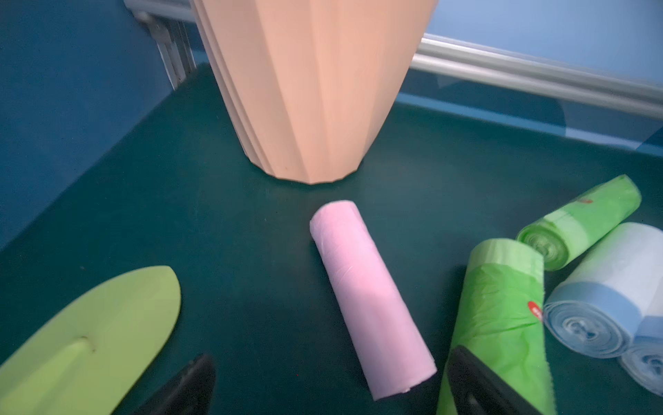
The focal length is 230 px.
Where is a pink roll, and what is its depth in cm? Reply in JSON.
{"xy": [397, 360], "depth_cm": 13.1}
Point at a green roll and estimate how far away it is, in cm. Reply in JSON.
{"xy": [498, 329], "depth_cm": 14.3}
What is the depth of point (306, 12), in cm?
12.6
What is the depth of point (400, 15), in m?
0.14
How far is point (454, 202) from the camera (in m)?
0.27
